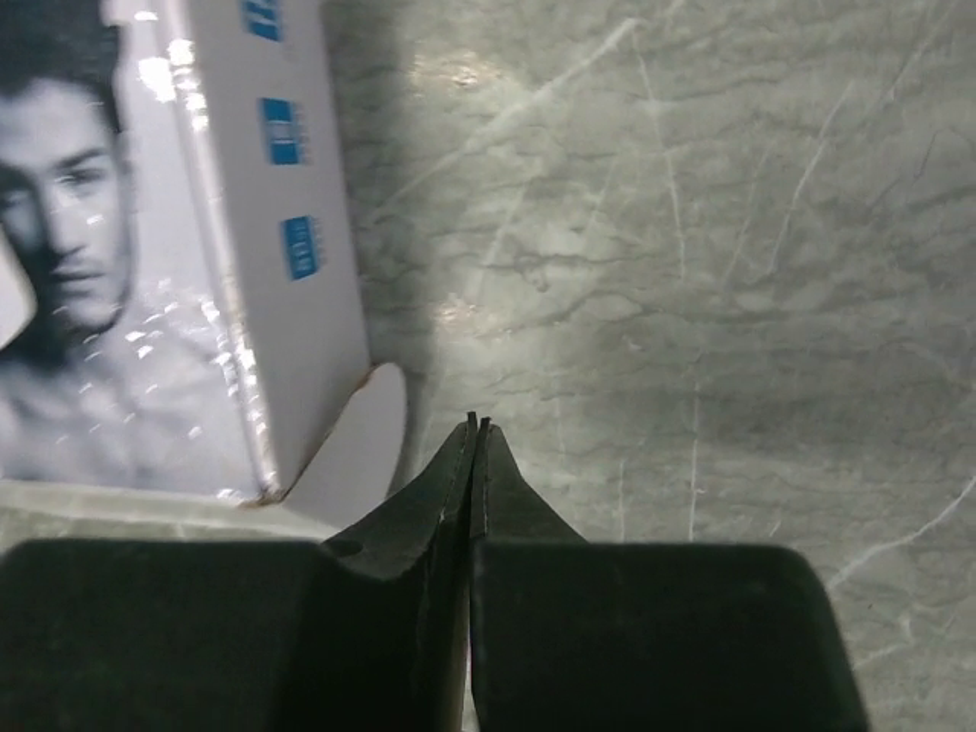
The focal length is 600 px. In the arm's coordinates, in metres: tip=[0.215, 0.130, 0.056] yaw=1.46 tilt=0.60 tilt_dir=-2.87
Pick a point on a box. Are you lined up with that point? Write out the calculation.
Box: at (185, 354)
Going straight down, the gripper lands at: (521, 374)
Offset right in the image ~ -0.069 m
Offset up in the image ~ 0.022 m
Image right, in the arm's axes = (cos(yaw), sin(yaw)) = (cos(1.46), sin(1.46)) = (0.111, 0.994)
Image up, in the arm's axes = (-sin(yaw), cos(yaw)) = (-0.994, 0.111)
Move = offset right * image right + offset up * image up = -0.069 * (0.111, 0.994) + 0.022 * (-0.994, 0.111) = (-0.030, -0.066) m
Goal = tip + move = (0.215, 0.130) + (-0.030, -0.066) = (0.185, 0.064) m
Distance to move = sqrt((-0.030)**2 + (-0.066)**2) = 0.072 m
Lined up (within 0.02 m)? 0.072 >= 0.02, so no
